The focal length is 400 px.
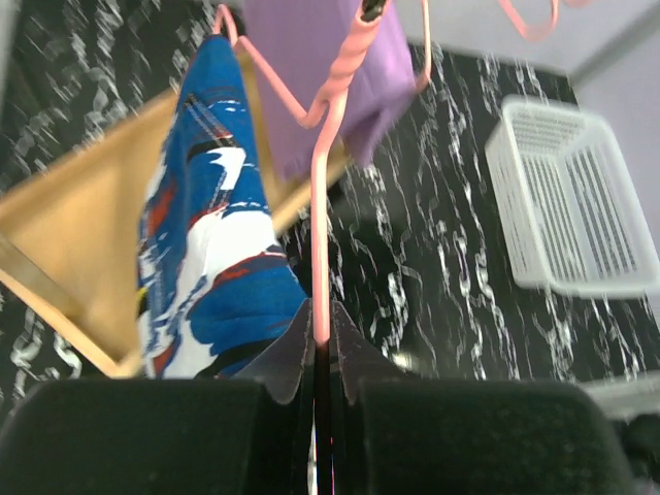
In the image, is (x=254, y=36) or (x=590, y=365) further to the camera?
(x=590, y=365)

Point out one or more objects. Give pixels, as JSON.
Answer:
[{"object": "pink hanger", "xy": [322, 206]}]

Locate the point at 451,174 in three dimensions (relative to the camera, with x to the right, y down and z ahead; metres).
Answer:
(0.219, -0.140, 0.736)

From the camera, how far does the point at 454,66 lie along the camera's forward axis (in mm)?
838

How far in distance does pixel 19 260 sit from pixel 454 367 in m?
0.55

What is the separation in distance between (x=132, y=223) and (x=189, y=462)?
552 millimetres

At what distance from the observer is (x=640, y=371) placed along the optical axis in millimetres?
731

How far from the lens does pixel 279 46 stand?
44.1 centimetres

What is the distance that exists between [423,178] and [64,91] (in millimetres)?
564

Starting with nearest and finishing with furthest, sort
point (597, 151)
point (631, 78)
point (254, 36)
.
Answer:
1. point (254, 36)
2. point (597, 151)
3. point (631, 78)

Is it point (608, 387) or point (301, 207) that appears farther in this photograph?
point (608, 387)

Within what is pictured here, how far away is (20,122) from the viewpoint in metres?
0.52

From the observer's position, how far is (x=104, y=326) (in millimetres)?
471

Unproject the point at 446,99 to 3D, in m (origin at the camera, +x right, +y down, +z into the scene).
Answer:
(0.228, -0.302, 0.797)

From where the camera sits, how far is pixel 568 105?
3.043 ft

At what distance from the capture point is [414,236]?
26.12 inches

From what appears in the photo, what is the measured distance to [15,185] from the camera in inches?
19.47

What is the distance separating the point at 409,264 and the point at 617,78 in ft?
2.29
